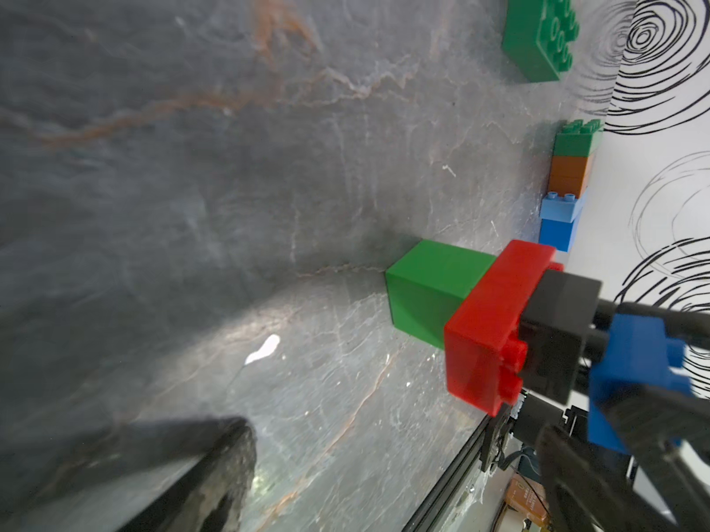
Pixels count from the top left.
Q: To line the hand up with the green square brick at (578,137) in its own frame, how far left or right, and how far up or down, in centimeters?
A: 17.8 centimeters right, 6.5 centimeters up
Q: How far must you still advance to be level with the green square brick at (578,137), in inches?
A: approximately 9.7 inches
